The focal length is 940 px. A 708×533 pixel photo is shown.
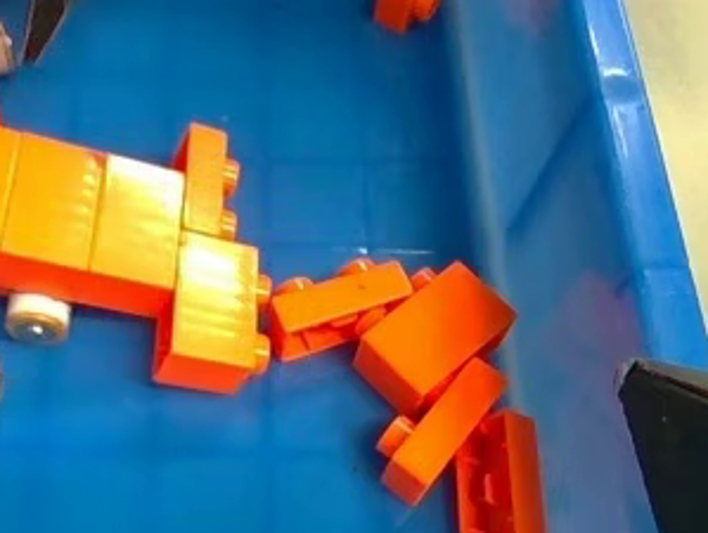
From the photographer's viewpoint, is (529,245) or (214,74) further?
(214,74)

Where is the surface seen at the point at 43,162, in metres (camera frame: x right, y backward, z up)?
(-0.064, -0.189, 0.022)

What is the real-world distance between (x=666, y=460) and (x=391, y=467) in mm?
94

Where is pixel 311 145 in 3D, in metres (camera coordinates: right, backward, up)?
(-0.011, -0.236, 0.030)

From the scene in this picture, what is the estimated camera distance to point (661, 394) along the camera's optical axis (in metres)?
0.099

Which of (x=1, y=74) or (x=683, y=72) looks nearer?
(x=1, y=74)

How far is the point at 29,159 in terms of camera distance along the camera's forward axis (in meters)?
0.188

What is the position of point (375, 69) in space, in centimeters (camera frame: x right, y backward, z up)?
(0.5, -25.3, 5.1)

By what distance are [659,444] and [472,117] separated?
15.5cm

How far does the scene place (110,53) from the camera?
0.242 metres

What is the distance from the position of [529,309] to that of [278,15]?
0.110 metres

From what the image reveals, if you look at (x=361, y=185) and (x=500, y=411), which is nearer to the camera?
(x=500, y=411)

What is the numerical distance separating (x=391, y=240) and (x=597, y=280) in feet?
0.201

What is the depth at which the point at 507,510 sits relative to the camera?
0.596ft

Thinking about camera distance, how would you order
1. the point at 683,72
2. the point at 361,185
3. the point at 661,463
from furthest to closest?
the point at 683,72 → the point at 361,185 → the point at 661,463

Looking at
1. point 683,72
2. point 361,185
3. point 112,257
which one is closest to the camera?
point 112,257

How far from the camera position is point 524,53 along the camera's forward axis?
219mm

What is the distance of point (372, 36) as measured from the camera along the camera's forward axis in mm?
259

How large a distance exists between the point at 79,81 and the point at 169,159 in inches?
1.33

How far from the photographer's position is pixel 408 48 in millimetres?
258

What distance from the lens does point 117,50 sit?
0.243 m

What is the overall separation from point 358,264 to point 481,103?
6.0cm

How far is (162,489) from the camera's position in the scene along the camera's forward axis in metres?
0.185
